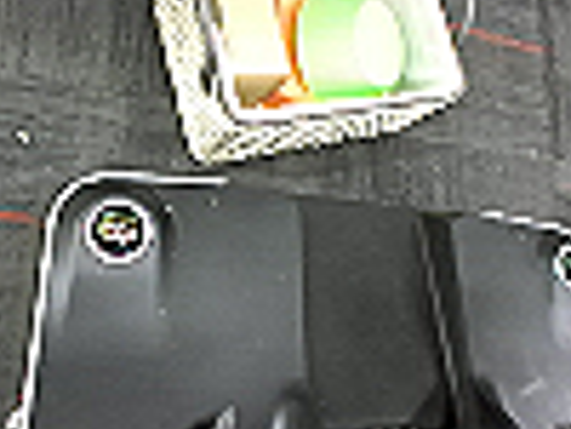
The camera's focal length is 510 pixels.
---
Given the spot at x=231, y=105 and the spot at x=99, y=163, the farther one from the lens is the spot at x=99, y=163.
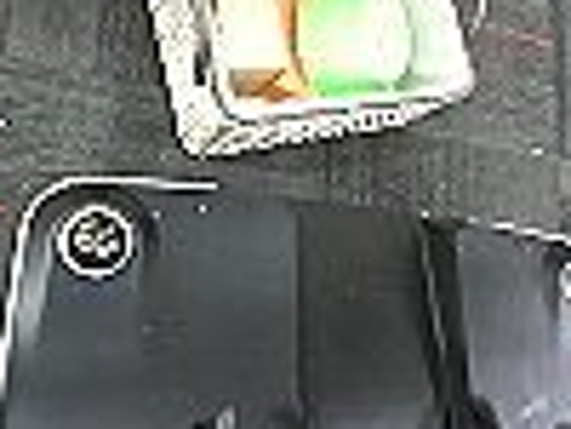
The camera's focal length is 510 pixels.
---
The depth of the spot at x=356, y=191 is 839 millimeters.
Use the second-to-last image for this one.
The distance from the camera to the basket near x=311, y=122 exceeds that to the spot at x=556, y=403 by 130 millimeters.
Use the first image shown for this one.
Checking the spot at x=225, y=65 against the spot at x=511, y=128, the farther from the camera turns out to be the spot at x=511, y=128.
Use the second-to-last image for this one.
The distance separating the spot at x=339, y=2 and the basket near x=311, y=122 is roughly 197 millimeters.
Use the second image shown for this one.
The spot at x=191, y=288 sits 433 millimeters from the camera.
